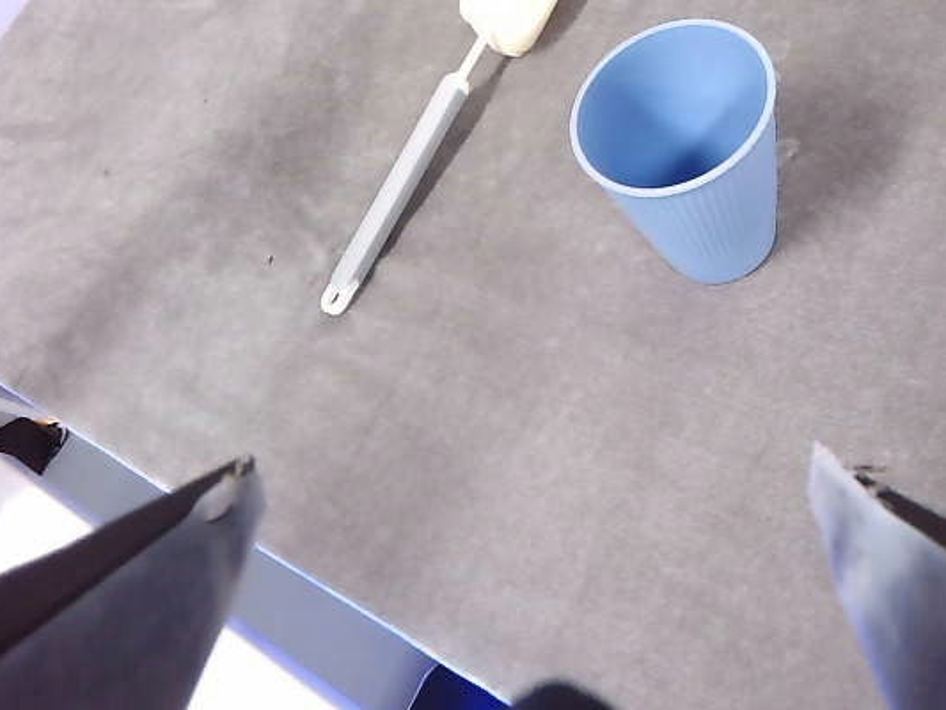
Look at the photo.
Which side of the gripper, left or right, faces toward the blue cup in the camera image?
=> right
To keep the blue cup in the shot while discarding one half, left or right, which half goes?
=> left
